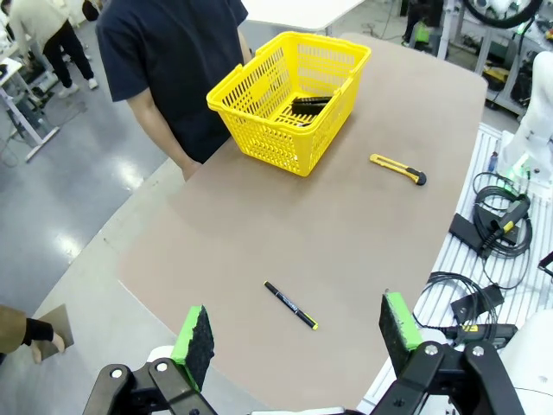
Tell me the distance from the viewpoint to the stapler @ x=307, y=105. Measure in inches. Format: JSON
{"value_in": 32.1}
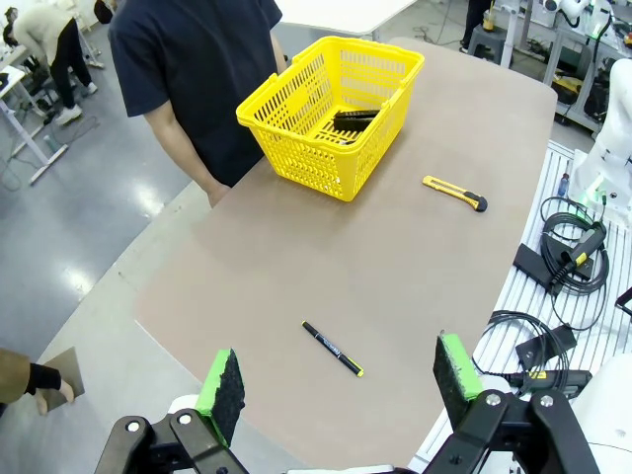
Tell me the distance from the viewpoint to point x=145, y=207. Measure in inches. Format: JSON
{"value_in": 80.2}
